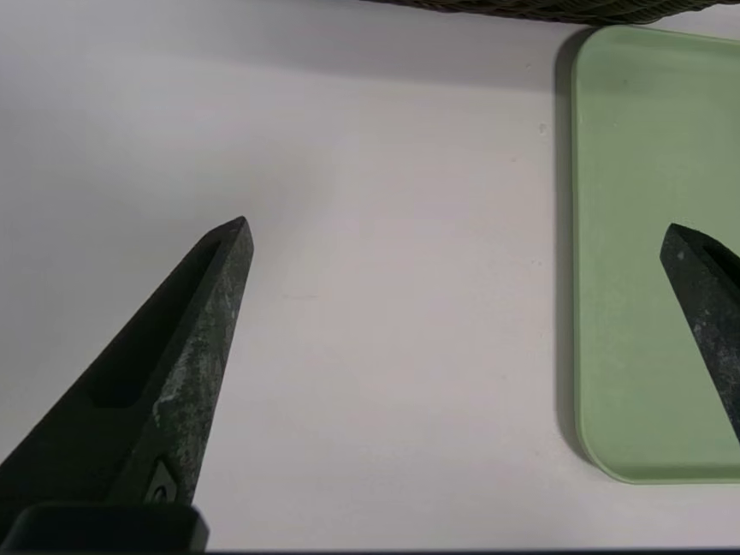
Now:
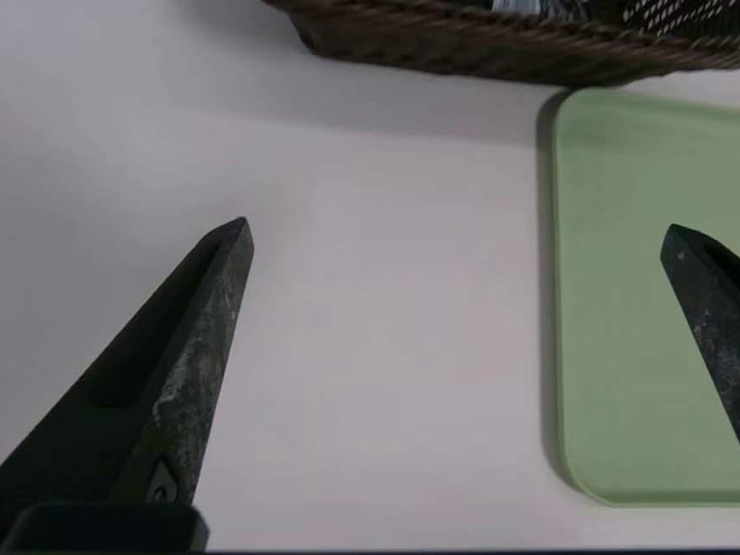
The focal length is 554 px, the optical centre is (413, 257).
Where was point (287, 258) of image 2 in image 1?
[279, 221]
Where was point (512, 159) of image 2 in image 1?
[528, 108]
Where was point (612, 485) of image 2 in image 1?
[630, 461]
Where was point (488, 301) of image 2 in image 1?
[499, 265]
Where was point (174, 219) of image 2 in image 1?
[154, 179]
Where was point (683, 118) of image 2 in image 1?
[718, 59]
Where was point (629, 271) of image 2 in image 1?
[654, 232]
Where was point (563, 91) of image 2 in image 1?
[585, 28]
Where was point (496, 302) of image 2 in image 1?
[508, 267]
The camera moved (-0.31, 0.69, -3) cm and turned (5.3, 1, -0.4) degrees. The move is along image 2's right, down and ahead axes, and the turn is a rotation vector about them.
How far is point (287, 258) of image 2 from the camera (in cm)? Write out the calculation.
Match in image 1: (279, 221)
Lens distortion: small
With the camera's turn undone = (279, 221) rotated by (-5.3, -1, 0.4) degrees = (269, 271)
Shift in x = 269 - 287 = -18 px
Pixels from centre = 269 - 413 = -144 px
Depth = (focal length * move right - pixels from centre * move ahead) / shift = (554 * (-0.31) - (-144) * (-3)) / (-18) = (-171.74 - 432) / (-18) = -603.74 / (-18) = 33.5 cm
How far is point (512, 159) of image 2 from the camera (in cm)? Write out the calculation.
Match in image 1: (528, 108)
Lens distortion: small
With the camera's turn undone = (528, 108) rotated by (-5.3, -1, 0.4) degrees = (517, 163)
Shift in x = 517 - 512 = 5 px, too small to triangulate
Depth ~ 37.3 cm
